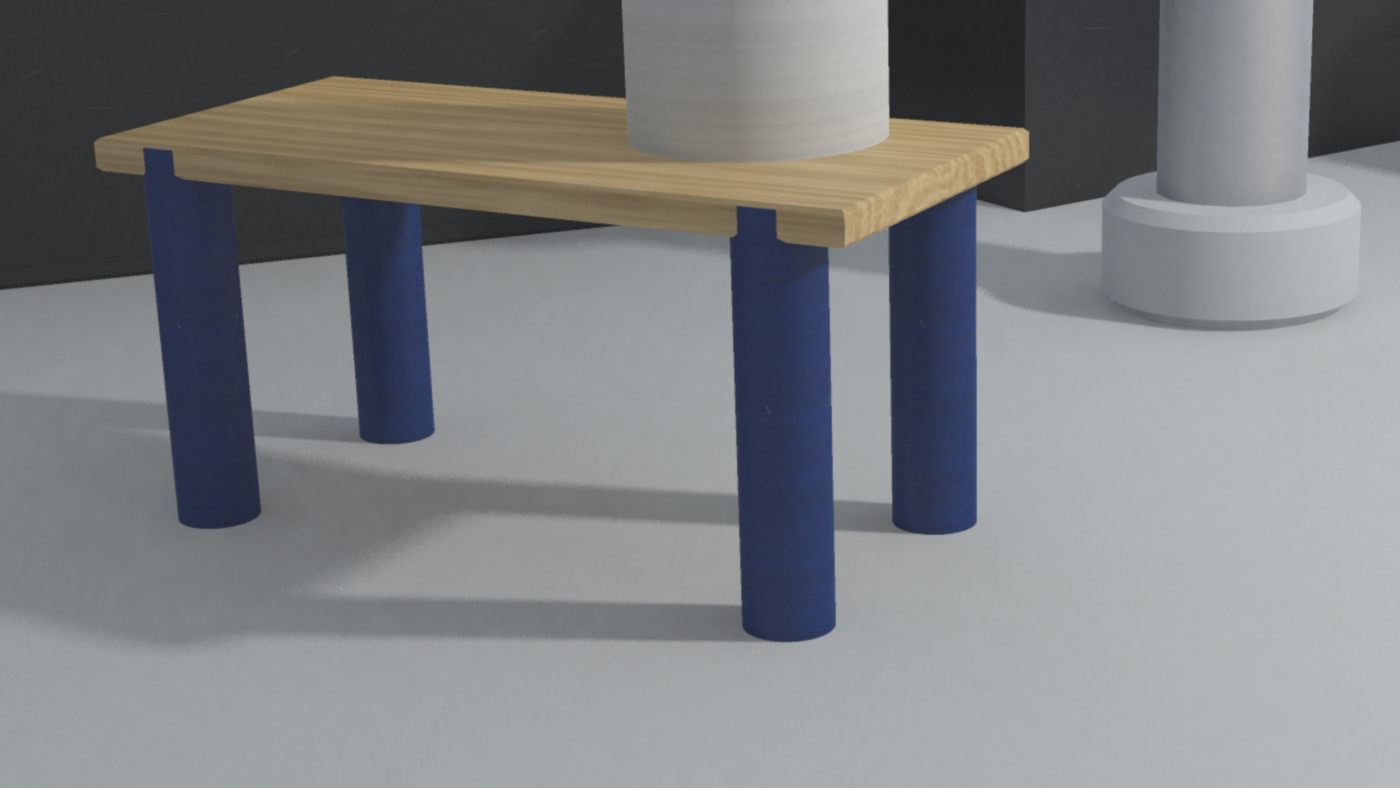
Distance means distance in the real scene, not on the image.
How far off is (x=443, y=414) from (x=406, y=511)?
3.14 inches

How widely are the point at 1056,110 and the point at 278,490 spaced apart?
37.7 centimetres

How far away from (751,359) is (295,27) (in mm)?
373

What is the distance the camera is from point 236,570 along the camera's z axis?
1.932ft

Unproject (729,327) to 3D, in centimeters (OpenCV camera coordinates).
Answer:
(0.9, -2.1, 77.6)

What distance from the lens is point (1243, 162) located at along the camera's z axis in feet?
2.465

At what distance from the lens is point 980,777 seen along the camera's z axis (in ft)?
1.544

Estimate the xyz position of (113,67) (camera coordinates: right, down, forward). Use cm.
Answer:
(-19.4, -10.8, 83.0)

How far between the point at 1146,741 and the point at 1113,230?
312 mm

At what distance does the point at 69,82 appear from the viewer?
0.828 metres

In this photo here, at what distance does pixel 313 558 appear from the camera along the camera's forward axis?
595mm

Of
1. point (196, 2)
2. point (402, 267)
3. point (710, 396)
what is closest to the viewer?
point (402, 267)

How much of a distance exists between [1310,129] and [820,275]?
515mm

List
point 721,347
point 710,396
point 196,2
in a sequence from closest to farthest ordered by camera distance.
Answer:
point 710,396 < point 721,347 < point 196,2

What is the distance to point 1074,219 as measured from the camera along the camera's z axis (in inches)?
35.33

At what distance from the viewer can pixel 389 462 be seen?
0.662 metres

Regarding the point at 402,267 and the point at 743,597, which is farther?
the point at 402,267

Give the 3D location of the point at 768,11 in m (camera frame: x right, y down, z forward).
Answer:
(0.015, -0.082, 0.538)

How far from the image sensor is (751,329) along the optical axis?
1.699 feet

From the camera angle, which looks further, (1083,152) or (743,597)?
(1083,152)

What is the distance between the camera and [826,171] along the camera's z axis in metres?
0.536

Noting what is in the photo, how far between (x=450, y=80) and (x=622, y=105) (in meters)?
0.261

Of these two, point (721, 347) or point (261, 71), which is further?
point (261, 71)
